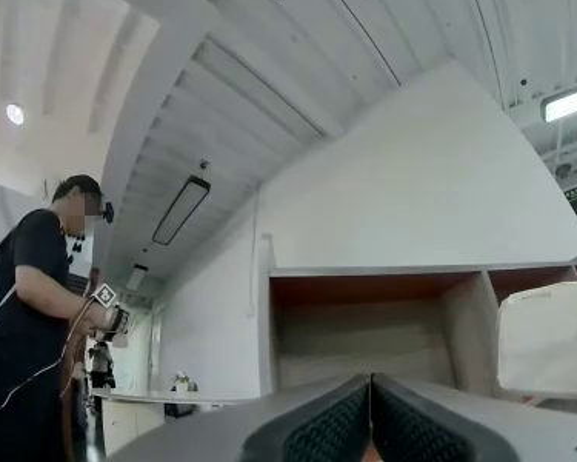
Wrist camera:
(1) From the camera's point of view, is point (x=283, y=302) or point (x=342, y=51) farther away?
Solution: point (x=342, y=51)
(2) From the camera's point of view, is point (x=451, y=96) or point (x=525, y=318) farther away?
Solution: point (x=451, y=96)
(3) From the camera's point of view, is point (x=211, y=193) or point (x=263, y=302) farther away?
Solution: point (x=211, y=193)
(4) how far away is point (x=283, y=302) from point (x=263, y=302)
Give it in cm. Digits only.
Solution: 11.2
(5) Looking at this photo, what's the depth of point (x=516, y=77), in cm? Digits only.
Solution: 110.1
